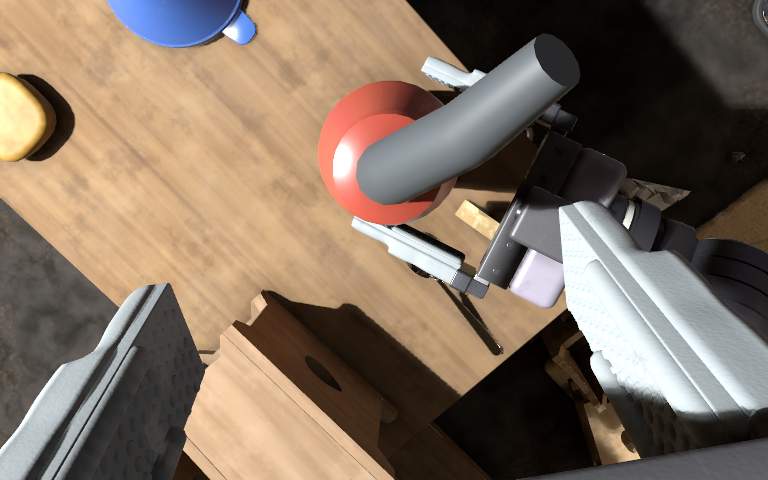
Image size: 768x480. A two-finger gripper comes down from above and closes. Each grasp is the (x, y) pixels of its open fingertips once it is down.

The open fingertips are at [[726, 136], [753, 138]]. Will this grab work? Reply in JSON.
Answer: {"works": false, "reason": "misses"}

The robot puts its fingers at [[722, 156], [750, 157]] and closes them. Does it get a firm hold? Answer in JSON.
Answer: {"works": true}

